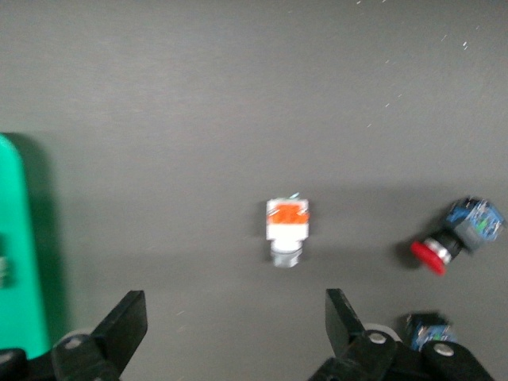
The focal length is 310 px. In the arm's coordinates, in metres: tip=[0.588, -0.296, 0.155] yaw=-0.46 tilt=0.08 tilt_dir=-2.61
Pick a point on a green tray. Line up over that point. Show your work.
Green tray: pixel (24, 329)
Spot straight below the gripper: (253, 229)
Error right in the picture ≈ -0.267 m
Error up in the picture ≈ -0.118 m
Picture right, in the arm's axes = (cos(yaw), sin(yaw)) = (cos(-0.46), sin(-0.46)) = (0.896, -0.444)
Picture up, in the arm's axes = (-sin(yaw), cos(yaw)) = (0.444, 0.896)
Move = error right * picture right + error up * picture up = -0.267 * (0.896, -0.444) + (-0.118) * (0.444, 0.896) = (-0.292, 0.013) m
New position = tip + move = (0.588, -0.296) + (-0.292, 0.013) = (0.296, -0.283) m
Distance to move = sqrt((-0.292)^2 + 0.013^2) = 0.292 m
Lined up to begin with (within 0.02 m)? 0.292 >= 0.02, so no
